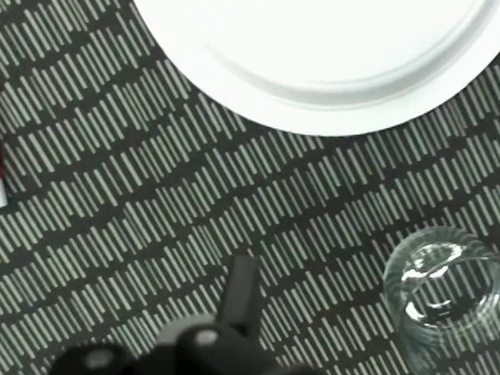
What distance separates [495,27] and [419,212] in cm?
12.6

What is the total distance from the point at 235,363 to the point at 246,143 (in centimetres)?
29.3

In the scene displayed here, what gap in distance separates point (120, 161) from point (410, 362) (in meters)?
0.240

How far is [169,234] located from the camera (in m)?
0.406

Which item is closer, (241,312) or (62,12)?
(241,312)

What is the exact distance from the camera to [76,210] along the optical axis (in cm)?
40.8

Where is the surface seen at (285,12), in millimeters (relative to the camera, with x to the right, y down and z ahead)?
(22, -109, 375)

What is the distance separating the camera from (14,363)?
0.428 meters

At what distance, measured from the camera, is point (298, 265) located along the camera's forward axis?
15.83 inches

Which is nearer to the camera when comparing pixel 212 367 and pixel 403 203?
pixel 212 367

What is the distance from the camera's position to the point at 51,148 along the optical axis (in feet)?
1.319

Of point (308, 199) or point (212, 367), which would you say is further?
point (308, 199)

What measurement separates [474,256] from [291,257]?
0.121 metres

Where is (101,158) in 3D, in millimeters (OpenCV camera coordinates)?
(-95, -19, 401)

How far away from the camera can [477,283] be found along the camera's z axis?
38.3cm

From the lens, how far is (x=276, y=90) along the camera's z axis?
15.07 inches

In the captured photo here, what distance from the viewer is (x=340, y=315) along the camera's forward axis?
405 mm
